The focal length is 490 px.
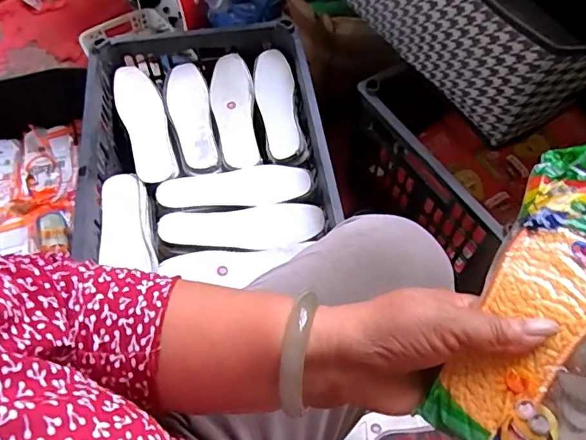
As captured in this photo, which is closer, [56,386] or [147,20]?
[56,386]

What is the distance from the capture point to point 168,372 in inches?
11.55

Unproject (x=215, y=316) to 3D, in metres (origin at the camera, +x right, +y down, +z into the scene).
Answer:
(-0.047, 0.058, 0.296)

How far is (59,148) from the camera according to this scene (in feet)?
3.29

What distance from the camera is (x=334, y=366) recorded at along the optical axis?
28.2 centimetres

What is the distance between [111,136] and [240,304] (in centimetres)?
61.0

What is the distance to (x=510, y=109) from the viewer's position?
0.65m

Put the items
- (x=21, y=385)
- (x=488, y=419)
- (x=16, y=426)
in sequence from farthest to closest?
(x=488, y=419), (x=21, y=385), (x=16, y=426)

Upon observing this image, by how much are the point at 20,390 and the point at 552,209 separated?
30.6 centimetres

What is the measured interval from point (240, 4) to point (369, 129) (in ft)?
1.35

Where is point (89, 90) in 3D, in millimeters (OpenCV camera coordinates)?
(-316, -200, 760)

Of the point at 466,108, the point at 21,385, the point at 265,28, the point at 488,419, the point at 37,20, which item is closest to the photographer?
the point at 21,385

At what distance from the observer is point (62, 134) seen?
1.01 metres

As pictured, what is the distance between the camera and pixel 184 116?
2.660ft

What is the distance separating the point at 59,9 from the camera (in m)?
1.32

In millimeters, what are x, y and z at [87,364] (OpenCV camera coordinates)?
(-123, 86, 293)

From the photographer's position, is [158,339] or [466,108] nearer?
[158,339]

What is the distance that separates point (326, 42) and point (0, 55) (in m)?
0.86

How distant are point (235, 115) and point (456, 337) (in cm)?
62.6

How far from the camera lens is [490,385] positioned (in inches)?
11.00

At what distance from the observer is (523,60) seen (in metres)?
0.59

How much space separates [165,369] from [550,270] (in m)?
0.23
